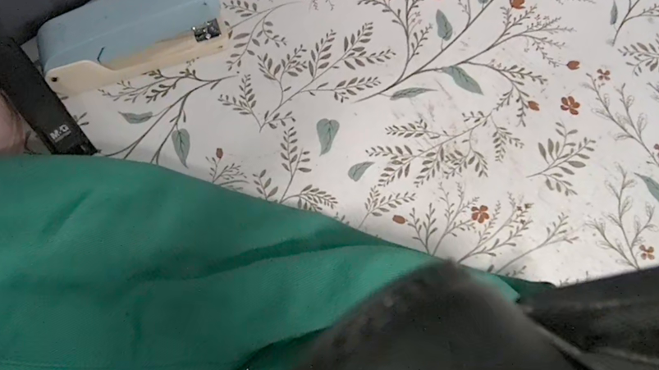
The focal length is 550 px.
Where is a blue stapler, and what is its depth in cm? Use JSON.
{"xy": [147, 29], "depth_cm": 42.8}
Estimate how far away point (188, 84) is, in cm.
46.6
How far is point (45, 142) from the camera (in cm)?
40.8
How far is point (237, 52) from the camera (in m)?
0.479
